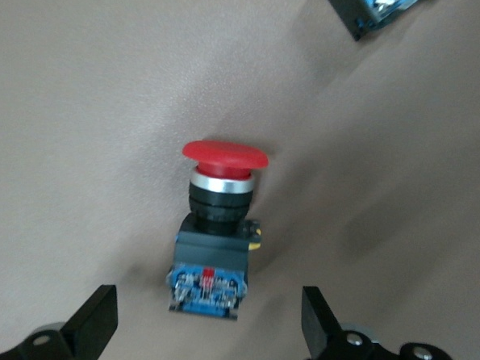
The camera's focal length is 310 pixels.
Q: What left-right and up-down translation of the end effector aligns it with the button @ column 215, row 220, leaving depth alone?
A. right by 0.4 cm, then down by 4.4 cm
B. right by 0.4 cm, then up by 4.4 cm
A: B
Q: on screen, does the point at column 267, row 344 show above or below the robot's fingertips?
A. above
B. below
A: B
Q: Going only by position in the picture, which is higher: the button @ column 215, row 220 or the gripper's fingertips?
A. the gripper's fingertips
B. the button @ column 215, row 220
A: B
